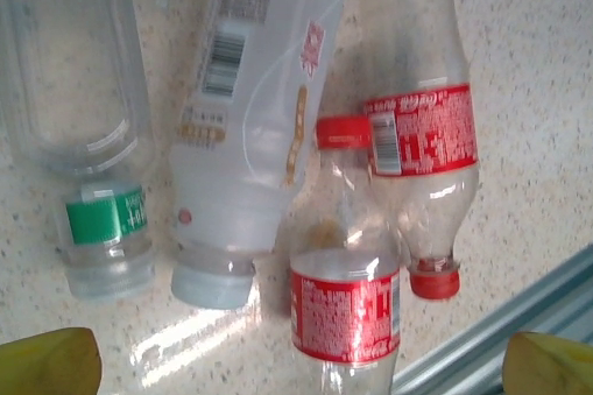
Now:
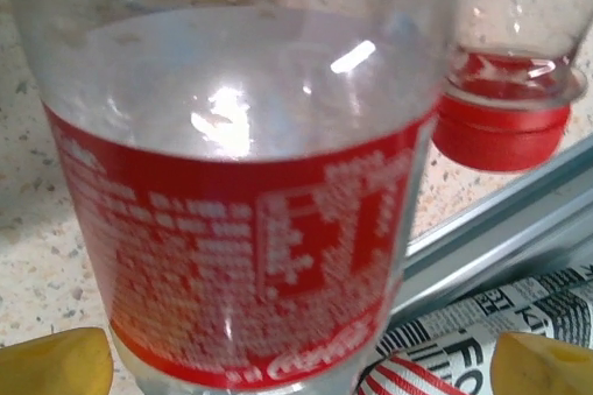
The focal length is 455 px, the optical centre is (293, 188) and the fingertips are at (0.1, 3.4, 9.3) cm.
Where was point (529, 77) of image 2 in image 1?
[439, 263]
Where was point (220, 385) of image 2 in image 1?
[340, 361]
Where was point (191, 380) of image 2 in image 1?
[331, 360]
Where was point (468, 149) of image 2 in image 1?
[423, 289]
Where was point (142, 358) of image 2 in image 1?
[314, 356]
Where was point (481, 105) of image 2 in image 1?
[425, 274]
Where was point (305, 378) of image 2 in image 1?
[367, 362]
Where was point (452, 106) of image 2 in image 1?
[415, 277]
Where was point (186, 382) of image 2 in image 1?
[329, 361]
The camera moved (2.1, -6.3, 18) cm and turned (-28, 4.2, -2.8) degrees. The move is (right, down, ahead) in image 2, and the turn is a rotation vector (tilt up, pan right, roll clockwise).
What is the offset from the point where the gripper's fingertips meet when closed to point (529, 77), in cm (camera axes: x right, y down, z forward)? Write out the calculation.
Match in image 1: (439, 263)
Lens distortion: small
Corrected for the turn = (439, 263) rotated by (28, -4.2, 2.8) degrees = (409, 42)
Disparity in x = 409 − 529 = -120 px
Pixels from centre = 409 − 293 = 116 px
Depth = (focal length × move right − pixels from centre × move ahead) / disparity = (455 × 2.1 − 116 × 18) / (-120) = (955.5 − 2088) / (-120) = -1132.5 / (-120) = 9.4 cm
Right of the camera = (x − centre x) × depth / focal length = (529 − 293) × 9.4 / 455 = 4.9 cm
Down from the camera = (y − centre y) × depth / focal length = (77 − 188) × 9.4 / 455 = -2.3 cm
Offset = (right, down, depth) − fingertips = (4.9, -2.3, 9.4) − (0.1, 3.4, 9.3) = (4.8, -5.7, 0.1) cm
Would the fingertips close on that exact spot? no
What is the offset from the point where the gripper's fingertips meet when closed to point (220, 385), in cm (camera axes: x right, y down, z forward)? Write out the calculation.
Match in image 1: (340, 361)
Lens distortion: small
Corrected for the turn = (340, 361) rotated by (28, -4.2, 2.8) degrees = (301, 132)
Disparity in y = 132 − 385 = -253 px
Pixels from centre = 132 − 188 = -56 px
Depth = (focal length × move down − pixels from centre × move ahead) / disparity = (455 × (-6.3) − (-56) × 18) / (-253) = (-2866.5 − (-1008)) / (-253) = -1858.5 / (-253) = 7.3 cm
Right of the camera = (x − centre x) × depth / focal length = (220 − 293) × 7.3 / 455 = -1.2 cm
Down from the camera = (y − centre y) × depth / focal length = (385 − 188) × 7.3 / 455 = 3.2 cm
Offset = (right, down, depth) − fingertips = (-1.2, 3.2, 7.3) − (0.1, 3.4, 9.3) = (-1.3, -0.2, -2.0) cm
Would the fingertips close on that exact spot? maybe
